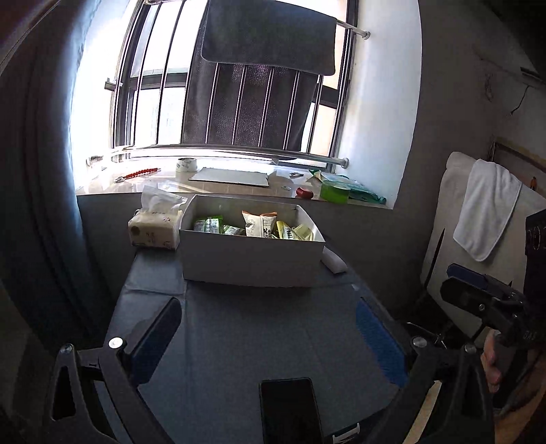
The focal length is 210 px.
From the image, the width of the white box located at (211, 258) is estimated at 10.9 in.
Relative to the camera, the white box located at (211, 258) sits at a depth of 15.6 in.
